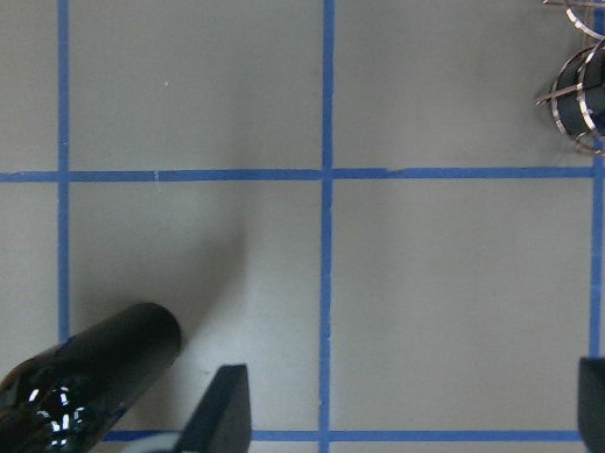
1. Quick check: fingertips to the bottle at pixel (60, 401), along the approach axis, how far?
161 mm
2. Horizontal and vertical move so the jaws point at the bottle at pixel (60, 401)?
Left 202 mm, down 96 mm
